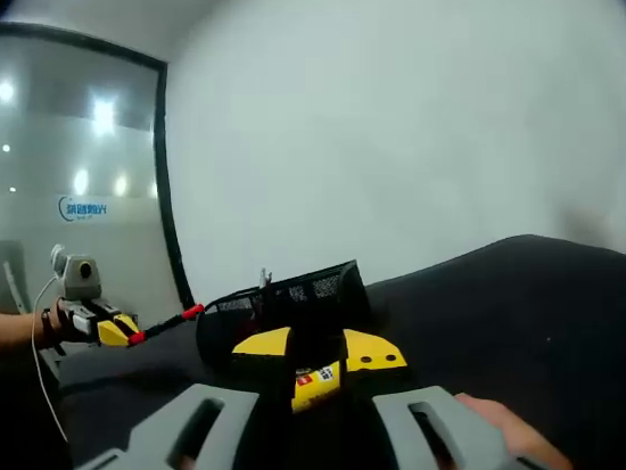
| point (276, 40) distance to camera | 0.703 m |
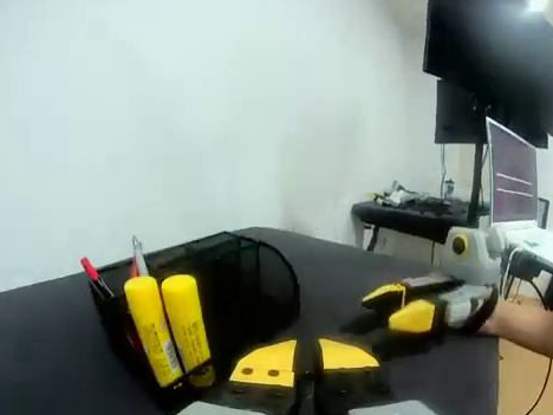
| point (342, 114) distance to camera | 1.084 m |
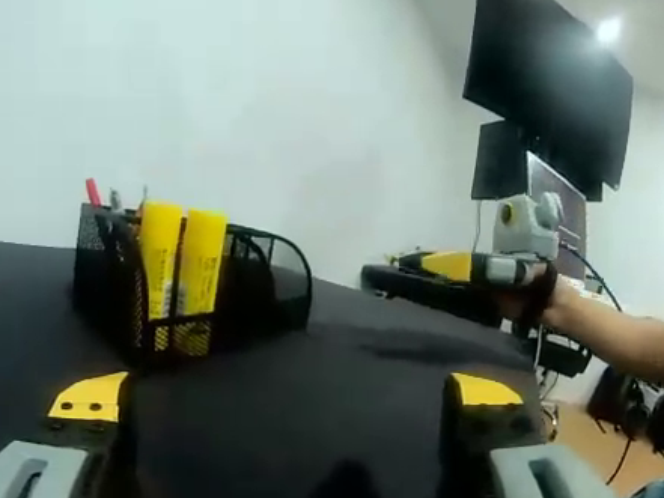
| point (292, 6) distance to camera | 0.756 m |
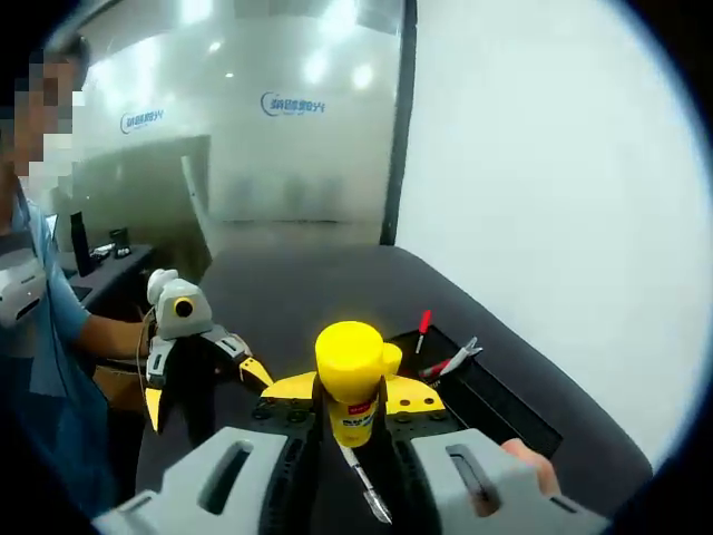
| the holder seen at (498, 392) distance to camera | 0.180 m |
